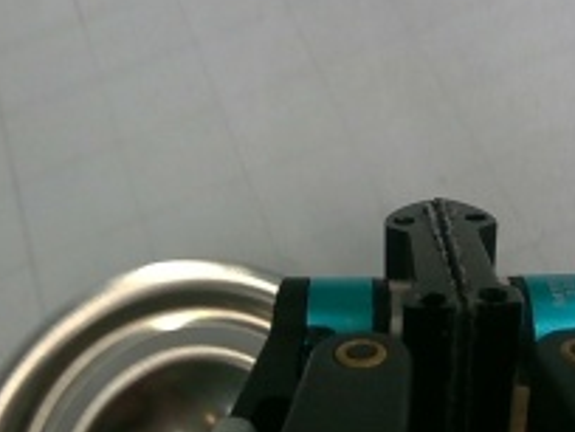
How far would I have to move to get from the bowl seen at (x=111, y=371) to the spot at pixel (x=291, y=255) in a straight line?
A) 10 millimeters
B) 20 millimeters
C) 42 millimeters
C
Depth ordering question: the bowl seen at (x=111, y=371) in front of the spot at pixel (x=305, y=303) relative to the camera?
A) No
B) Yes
A
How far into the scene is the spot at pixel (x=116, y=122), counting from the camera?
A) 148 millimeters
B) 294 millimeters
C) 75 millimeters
A
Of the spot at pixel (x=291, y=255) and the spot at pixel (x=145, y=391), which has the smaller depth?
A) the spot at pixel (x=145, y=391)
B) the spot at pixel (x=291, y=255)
A
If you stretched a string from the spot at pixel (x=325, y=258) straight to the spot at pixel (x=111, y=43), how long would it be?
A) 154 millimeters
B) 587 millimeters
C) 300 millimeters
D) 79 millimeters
D
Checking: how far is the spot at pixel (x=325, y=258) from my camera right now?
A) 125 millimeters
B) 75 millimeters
A
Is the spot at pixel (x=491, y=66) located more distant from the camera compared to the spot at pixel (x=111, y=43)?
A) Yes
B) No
B
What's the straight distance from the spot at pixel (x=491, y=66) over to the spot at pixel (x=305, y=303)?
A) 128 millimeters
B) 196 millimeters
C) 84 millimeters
C
